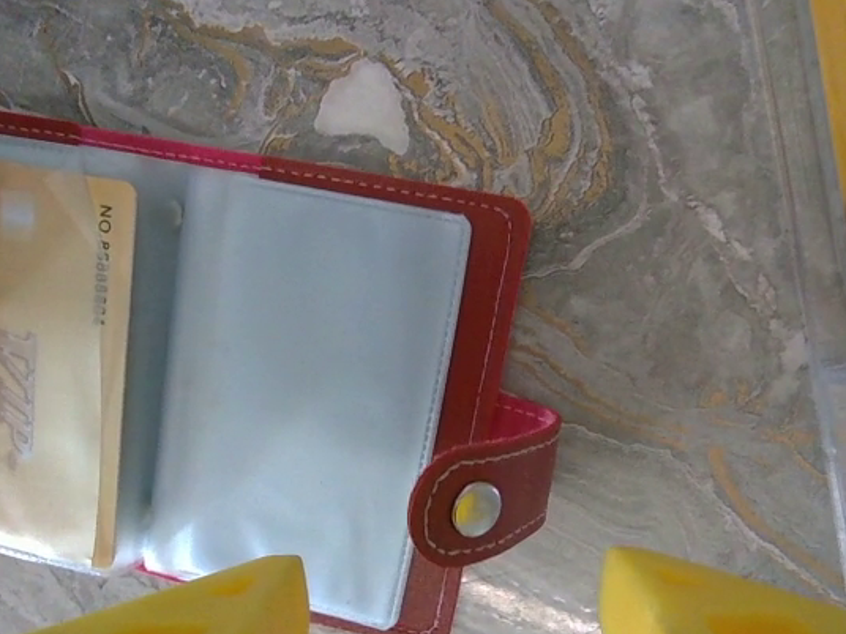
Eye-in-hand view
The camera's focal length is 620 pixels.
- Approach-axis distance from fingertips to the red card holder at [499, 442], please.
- The red card holder at [499, 442] is 23 millimetres ahead.
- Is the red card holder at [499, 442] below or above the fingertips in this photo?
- In the photo, the red card holder at [499, 442] is above the fingertips.
